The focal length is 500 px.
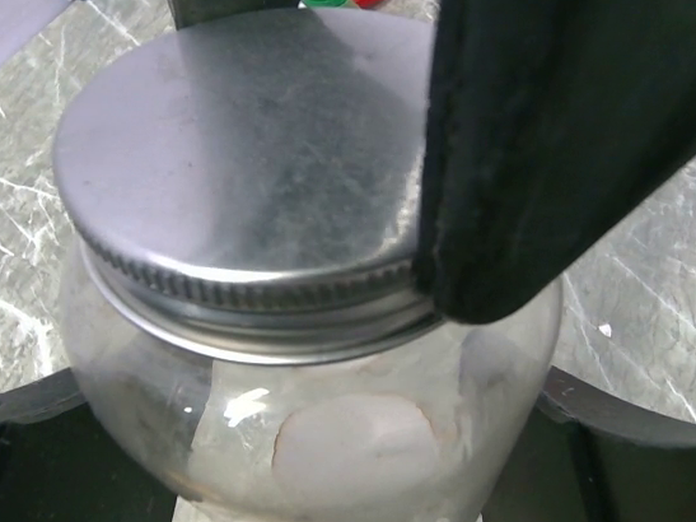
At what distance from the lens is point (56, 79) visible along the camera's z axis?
19.98 inches

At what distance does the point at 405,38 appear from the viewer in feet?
0.221

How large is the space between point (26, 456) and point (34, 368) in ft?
1.202

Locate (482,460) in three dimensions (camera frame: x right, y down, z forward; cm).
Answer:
(2.1, 3.2, 7.9)

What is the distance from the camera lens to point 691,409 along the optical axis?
1.040 ft

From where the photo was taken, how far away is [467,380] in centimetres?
6.8

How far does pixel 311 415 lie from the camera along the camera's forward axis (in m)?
0.066

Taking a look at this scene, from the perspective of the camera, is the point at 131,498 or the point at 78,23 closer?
the point at 131,498

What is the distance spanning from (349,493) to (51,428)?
1.73 inches

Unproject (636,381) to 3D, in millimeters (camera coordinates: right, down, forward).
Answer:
(193, 80, 328)

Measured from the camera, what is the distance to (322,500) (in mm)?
69

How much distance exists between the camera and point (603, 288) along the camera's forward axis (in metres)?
0.357

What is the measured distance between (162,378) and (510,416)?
5.2 centimetres

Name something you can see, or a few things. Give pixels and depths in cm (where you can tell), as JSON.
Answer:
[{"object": "silver metal screw cap", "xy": [242, 169], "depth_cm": 5.3}, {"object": "clear bottle", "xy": [331, 437]}]

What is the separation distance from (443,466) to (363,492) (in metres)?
0.012

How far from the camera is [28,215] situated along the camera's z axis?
1.431 ft

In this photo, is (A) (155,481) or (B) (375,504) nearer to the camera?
(B) (375,504)

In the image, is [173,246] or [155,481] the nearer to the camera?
[173,246]
